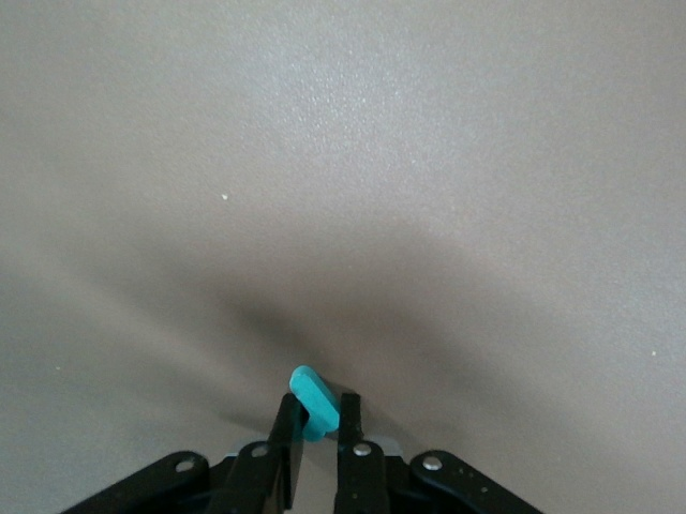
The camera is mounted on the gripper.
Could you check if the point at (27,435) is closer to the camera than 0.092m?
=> no
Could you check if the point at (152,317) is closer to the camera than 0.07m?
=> no
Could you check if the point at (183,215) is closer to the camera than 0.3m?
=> yes
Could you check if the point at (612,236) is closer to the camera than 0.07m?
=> no
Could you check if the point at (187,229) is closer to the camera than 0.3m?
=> yes
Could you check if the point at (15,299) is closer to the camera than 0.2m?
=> yes
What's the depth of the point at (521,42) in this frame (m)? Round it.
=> 0.14m
